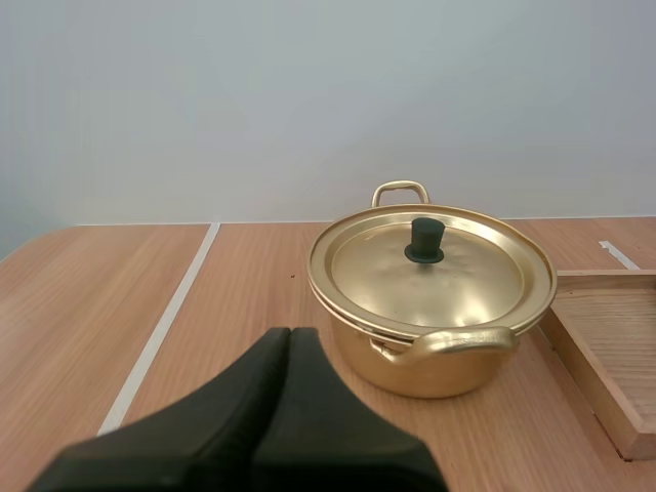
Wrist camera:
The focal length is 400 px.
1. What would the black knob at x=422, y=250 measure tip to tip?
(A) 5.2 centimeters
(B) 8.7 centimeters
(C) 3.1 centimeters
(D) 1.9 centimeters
(C) 3.1 centimeters
